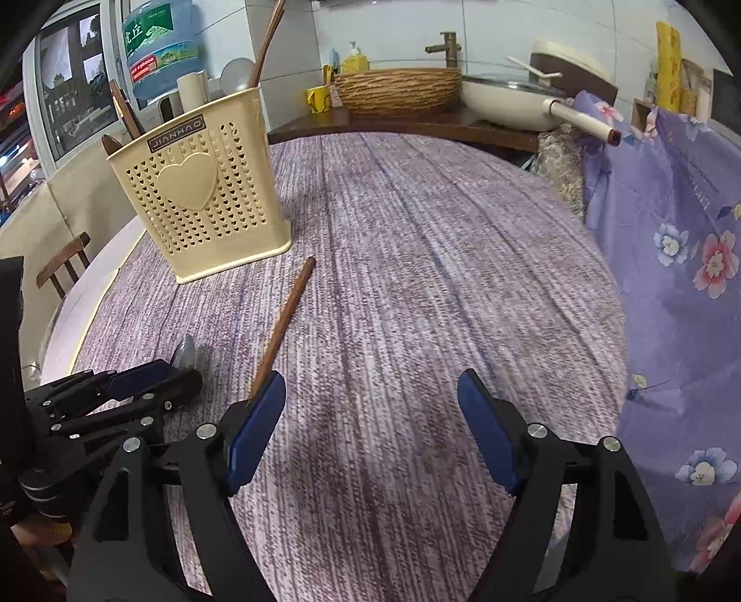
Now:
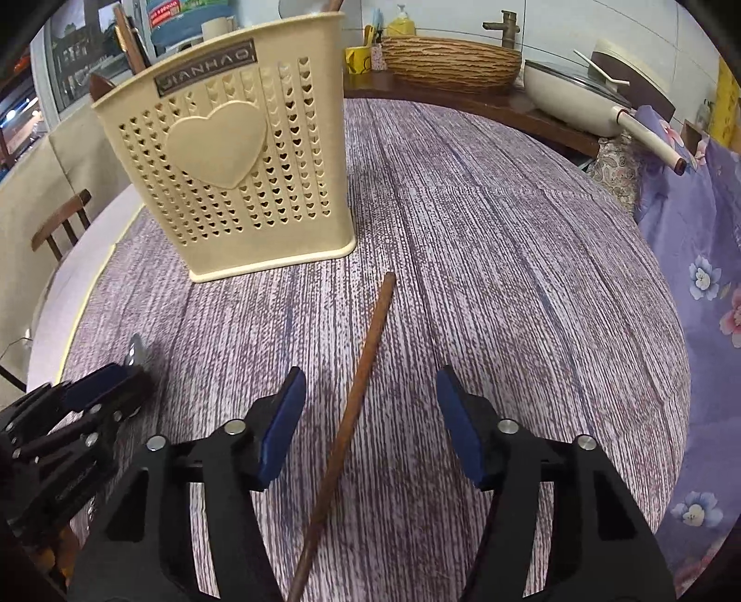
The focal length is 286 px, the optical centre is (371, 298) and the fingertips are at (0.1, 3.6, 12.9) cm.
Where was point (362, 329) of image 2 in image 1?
[288, 294]
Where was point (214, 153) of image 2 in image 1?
[187, 188]
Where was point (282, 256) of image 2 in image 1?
[239, 257]
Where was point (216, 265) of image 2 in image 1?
[194, 268]
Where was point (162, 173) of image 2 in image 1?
[155, 202]
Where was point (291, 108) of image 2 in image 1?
[229, 154]
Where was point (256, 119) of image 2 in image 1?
[210, 163]
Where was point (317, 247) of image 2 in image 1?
[262, 249]
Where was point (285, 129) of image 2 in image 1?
[228, 168]
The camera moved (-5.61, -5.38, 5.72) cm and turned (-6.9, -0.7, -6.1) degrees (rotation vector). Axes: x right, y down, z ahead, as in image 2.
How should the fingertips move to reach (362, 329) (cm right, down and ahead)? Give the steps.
In image 1: (288, 294)
Lens distortion: small
Corrected for the turn = (288, 294) rotated by (6.9, 0.7, 6.1) degrees = (294, 251)
Disparity in y = 251 - 329 = -78 px
Pixels from centre = 251 - 298 = -47 px
Depth = (focal length * move down - pixels from centre * move ahead) / disparity = (286 * (-5.38) - (-47) * 5.72) / (-78) = (-1538.68 - (-268.84)) / (-78) = -1269.84 / (-78) = 16.3 cm
Right of the camera = (x - centre x) * depth / focal length = (362 - 371) * 16.3 / 286 = -0.5 cm
Down from the camera = (y - centre y) * depth / focal length = (329 - 298) * 16.3 / 286 = 1.8 cm
Offset = (right, down, depth) - fingertips = (-0.5, 1.8, 16.3) - (0.1, 3.6, 12.9) = (-0.6, -1.8, 3.4) cm
Between the fingers? no
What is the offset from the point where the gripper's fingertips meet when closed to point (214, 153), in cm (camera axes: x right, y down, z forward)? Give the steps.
In image 1: (187, 188)
Lens distortion: too large to triangulate
Estimated depth: about 11.8 cm
Right of the camera: about -8.2 cm
Down from the camera: about -7.5 cm
Offset = (right, down, depth) - fingertips = (-8.2, -7.5, 11.8) - (0.1, 3.6, 12.9) = (-8.3, -11.1, -1.1) cm
Between the fingers? no
